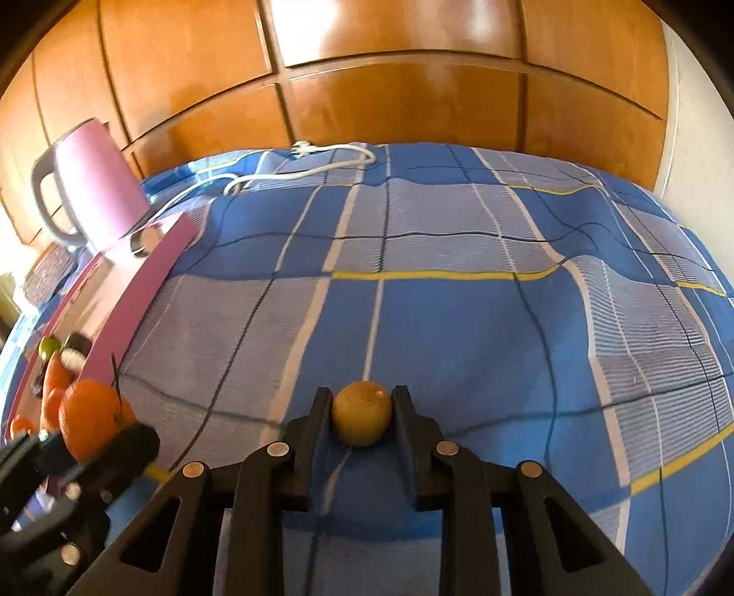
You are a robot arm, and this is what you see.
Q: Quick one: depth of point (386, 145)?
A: The depth is 35.7 cm.
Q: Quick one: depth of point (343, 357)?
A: Looks like 14.3 cm.
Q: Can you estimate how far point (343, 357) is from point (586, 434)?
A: Around 12.5 cm.
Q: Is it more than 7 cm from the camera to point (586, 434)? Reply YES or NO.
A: YES
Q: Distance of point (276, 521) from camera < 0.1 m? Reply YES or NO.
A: YES
